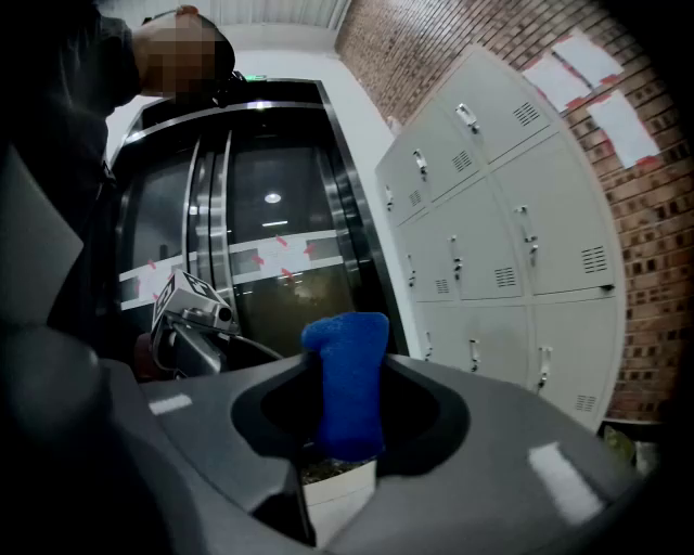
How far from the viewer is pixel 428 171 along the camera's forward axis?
593 mm

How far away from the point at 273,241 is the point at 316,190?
1.583ft

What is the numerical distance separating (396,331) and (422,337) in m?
0.18

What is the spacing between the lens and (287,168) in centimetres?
109.4

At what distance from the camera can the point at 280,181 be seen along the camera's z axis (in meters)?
1.06

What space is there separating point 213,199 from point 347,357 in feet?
4.64

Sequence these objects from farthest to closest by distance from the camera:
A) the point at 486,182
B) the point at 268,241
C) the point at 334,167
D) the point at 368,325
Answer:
1. the point at 334,167
2. the point at 268,241
3. the point at 486,182
4. the point at 368,325

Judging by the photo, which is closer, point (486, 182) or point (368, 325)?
point (368, 325)

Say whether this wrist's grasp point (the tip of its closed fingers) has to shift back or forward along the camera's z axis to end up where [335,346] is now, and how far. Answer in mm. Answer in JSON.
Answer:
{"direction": "back", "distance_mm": 24}

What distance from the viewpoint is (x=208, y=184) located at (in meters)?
0.92

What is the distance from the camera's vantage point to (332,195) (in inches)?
44.10

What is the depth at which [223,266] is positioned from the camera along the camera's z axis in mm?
888

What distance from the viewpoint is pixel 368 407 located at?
76mm

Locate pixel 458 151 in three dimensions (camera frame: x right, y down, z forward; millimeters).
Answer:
(393, -439, 438)

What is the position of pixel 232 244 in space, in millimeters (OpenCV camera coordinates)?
(-753, -191, 929)

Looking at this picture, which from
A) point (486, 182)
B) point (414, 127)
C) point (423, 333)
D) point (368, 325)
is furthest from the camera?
point (423, 333)

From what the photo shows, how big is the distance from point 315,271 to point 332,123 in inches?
45.11

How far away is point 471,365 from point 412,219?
745mm

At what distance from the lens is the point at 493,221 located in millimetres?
406

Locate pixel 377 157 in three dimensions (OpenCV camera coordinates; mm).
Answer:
(210, -824, 1011)

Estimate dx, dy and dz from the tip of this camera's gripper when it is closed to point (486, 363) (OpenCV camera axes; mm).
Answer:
(561, 309, 385)

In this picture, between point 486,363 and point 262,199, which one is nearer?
point 486,363

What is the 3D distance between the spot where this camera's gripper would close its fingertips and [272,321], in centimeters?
95.3

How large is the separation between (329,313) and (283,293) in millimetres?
307

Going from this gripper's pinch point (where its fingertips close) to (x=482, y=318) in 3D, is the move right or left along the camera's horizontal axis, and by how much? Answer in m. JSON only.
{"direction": "right", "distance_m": 0.512}

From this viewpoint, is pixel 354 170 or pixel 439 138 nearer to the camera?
pixel 439 138

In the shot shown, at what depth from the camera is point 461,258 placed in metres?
0.56
